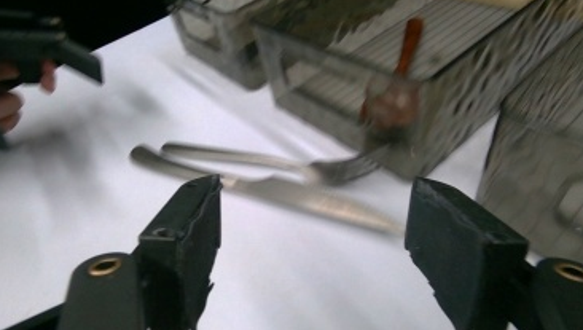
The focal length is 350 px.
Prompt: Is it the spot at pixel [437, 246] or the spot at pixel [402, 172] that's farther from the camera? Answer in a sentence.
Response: The spot at pixel [402, 172] is the farther one.

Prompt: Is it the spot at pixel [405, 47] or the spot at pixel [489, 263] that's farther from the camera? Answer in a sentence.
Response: The spot at pixel [405, 47] is the farther one.

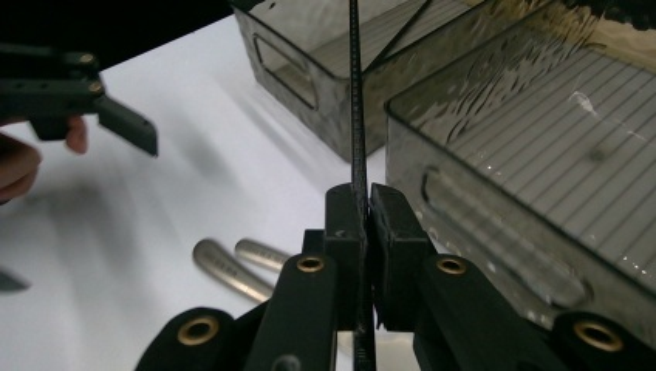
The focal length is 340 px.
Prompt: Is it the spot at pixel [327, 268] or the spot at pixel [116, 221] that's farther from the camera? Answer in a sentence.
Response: The spot at pixel [116, 221] is the farther one.

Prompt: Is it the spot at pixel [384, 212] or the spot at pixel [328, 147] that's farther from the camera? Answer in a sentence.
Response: The spot at pixel [328, 147] is the farther one.

